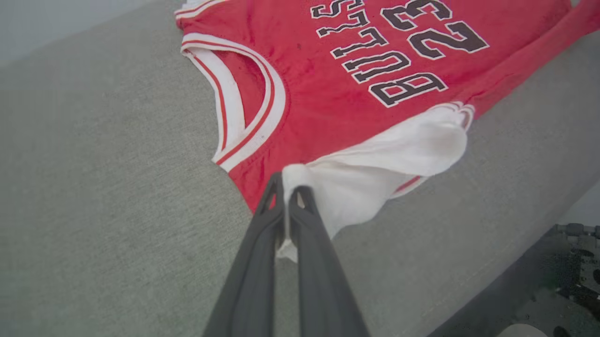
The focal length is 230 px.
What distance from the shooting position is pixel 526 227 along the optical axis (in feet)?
0.576

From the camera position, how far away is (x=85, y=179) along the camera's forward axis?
18.6 centimetres

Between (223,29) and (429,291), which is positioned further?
(223,29)

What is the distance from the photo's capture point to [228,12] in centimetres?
26.2

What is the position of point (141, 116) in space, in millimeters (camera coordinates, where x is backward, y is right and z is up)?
(-211, -151, 41)

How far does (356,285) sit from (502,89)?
230 millimetres

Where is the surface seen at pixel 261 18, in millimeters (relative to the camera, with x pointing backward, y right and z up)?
(-260, -46, 163)

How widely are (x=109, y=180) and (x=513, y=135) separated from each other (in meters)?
0.358

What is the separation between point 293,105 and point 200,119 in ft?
0.282

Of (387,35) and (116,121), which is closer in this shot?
(116,121)

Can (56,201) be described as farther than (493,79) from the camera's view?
No

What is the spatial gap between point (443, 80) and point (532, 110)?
9.5cm

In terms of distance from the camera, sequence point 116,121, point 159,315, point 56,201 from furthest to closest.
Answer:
1. point 116,121
2. point 56,201
3. point 159,315

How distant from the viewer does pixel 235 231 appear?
170 mm

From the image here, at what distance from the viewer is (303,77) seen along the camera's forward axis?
0.728ft

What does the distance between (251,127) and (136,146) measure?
10.3 centimetres

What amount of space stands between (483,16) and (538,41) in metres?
0.065

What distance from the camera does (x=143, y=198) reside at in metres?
0.178

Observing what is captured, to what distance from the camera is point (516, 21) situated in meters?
0.257

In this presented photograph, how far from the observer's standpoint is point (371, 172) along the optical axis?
136mm

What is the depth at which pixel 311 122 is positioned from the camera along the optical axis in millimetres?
199

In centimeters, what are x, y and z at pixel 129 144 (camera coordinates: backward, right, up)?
(-19.8, -15.2, 1.3)

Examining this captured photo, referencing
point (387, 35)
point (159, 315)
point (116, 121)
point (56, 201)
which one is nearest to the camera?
point (159, 315)
